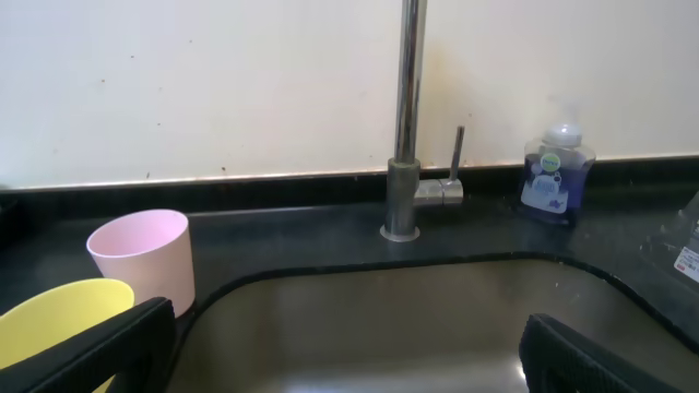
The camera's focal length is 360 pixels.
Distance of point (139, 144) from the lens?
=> That's 43.2 centimeters.
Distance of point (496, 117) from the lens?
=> That's 46.6 centimeters.
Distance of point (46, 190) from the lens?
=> That's 43.3 centimeters.
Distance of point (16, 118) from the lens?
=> That's 40.5 centimeters.
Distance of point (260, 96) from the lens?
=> That's 42.1 centimeters.
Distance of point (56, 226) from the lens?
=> That's 45.5 centimeters.
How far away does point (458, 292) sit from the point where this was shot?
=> That's 39.0 centimeters.
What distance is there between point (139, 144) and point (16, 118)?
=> Somewhere around 12.9 centimeters.
